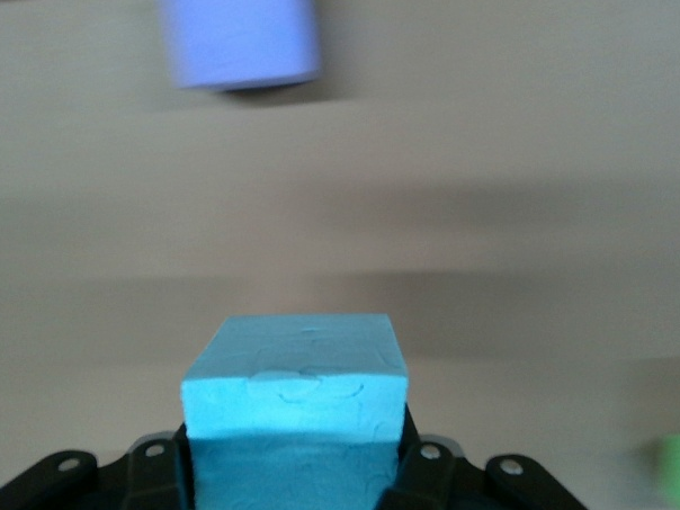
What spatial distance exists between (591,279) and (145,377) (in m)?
0.337

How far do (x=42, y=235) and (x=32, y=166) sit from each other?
0.158ft

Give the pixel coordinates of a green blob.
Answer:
[678,470]

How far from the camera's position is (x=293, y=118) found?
0.892 feet

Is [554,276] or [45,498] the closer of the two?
[45,498]

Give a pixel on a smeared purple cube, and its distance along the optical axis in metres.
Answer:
(239, 34), 0.200 metres

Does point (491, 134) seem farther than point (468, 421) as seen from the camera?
No

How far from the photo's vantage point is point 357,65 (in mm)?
262

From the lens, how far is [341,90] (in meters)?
0.266

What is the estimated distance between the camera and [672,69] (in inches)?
10.28

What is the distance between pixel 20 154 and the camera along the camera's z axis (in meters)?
0.281

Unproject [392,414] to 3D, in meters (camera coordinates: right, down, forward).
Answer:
(0.014, 0.043, 0.118)

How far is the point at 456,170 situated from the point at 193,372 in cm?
21.7

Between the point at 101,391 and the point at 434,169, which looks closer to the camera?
the point at 434,169

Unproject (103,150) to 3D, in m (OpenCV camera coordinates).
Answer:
(-0.154, -0.068, 0.279)

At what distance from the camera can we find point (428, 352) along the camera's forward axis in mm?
325

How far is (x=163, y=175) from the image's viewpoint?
28.4cm

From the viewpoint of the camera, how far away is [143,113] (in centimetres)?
27.1

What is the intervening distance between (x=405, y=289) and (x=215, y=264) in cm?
13.5
